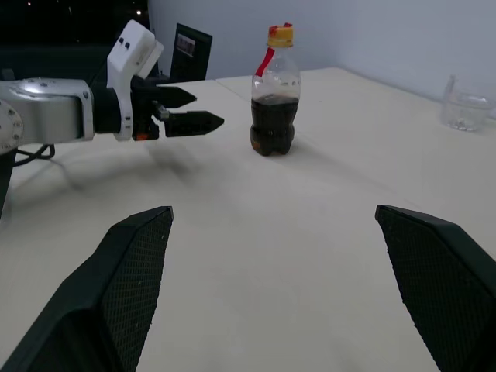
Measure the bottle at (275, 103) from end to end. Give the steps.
Real size: about 15.4 cm
Opposite edges: (275, 153), (277, 26)
Size in the image = sqrt((277 - 275)^2 + (153 - 26)^2) = 127 px
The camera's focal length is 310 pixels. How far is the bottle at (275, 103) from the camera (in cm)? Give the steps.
Depth = focal length * real size / size in the image = 310 * 15.4 / 127 = 37.6 cm
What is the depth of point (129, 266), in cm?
6.8
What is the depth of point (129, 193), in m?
0.34
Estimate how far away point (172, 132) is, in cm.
33.8
